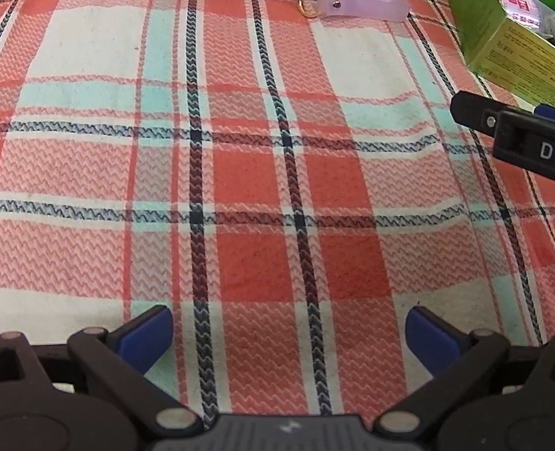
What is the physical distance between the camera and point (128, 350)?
9.7 cm

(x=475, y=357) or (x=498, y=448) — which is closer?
(x=498, y=448)

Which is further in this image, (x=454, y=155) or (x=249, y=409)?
(x=454, y=155)

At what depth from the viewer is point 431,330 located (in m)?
0.107

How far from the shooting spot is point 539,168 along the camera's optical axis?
0.416 feet

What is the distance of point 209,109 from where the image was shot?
205 mm

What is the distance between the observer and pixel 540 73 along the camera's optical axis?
25.8 centimetres

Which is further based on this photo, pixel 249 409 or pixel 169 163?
pixel 169 163

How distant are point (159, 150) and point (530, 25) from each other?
1.316 ft

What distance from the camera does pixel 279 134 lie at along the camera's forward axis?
205 mm

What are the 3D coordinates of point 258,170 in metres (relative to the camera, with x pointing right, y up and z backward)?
(-0.010, 0.028, -0.193)

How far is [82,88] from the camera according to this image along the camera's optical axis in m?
0.190

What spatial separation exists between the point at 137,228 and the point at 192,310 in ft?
0.149

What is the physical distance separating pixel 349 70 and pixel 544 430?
244 mm

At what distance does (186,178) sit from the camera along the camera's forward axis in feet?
0.596

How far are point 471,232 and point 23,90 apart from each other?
0.281 metres

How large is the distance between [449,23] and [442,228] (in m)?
0.252

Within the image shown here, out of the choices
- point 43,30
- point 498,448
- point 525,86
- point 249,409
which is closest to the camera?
point 498,448

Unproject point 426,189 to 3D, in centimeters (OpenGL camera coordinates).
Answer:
(8.6, 2.1, -20.8)

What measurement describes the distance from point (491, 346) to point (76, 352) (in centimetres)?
10.1

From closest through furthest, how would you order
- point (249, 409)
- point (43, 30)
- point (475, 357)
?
point (475, 357) < point (249, 409) < point (43, 30)

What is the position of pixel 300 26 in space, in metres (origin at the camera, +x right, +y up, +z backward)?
(0.016, 0.149, -0.256)

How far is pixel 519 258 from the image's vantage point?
0.204m
